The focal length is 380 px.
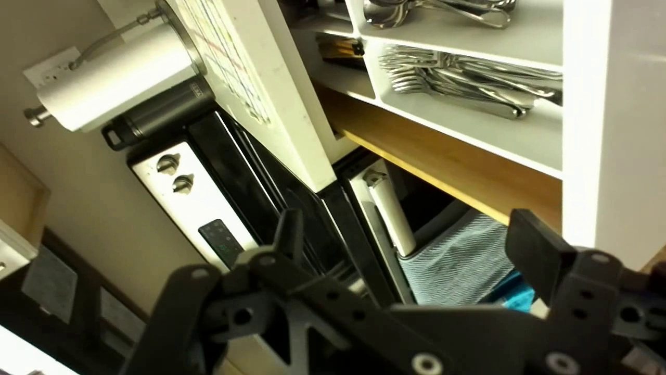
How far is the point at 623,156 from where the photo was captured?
213 millimetres

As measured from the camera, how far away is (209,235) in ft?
3.46

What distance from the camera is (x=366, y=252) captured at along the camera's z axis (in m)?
0.65

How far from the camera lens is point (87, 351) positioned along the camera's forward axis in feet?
2.44

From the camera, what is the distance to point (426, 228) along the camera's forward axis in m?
0.63

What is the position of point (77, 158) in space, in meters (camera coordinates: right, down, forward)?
(-0.588, -0.067, 0.870)

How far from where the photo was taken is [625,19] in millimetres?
165

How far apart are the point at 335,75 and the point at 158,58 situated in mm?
372

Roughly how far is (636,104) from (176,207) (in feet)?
3.16

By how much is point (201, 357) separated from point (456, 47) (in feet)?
1.05

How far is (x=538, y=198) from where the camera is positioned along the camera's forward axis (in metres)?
0.35

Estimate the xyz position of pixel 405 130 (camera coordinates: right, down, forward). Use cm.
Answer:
(9.0, -7.4, 49.6)

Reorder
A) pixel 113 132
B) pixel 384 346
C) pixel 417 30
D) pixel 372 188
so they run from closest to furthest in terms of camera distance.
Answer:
1. pixel 384 346
2. pixel 417 30
3. pixel 372 188
4. pixel 113 132

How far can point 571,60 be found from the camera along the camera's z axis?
186mm

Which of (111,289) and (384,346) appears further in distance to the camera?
(111,289)

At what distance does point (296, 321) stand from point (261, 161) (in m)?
0.95

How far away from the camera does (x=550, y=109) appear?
0.35 metres

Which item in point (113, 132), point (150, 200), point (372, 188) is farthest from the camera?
point (150, 200)

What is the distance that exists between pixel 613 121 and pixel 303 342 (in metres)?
0.19

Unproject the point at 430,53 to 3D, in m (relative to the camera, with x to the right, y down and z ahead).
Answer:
(0.099, -0.139, 0.396)

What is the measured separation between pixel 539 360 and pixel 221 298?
80 mm

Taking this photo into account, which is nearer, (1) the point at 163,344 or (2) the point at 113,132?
(1) the point at 163,344

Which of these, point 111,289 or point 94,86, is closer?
point 94,86
